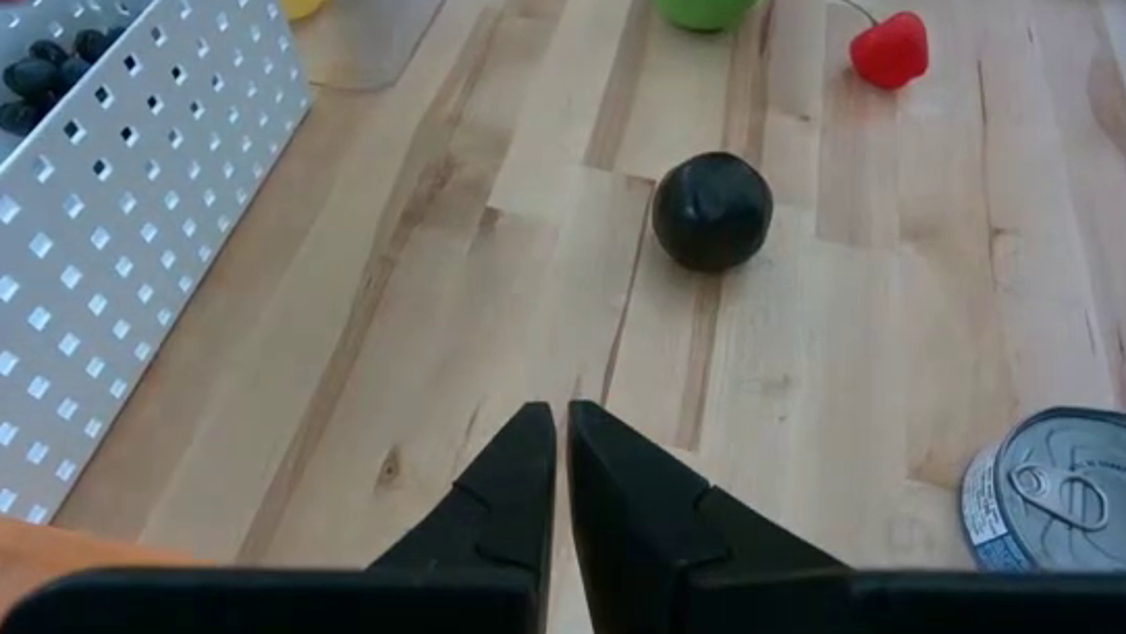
Looking at the dark round fruit at (711,196), how wide is it (cm)?
Approximately 5.5 cm.

Compare the depth of the white perforated basket and the dark round fruit at (711,196); which is closer to the camera?
The white perforated basket.

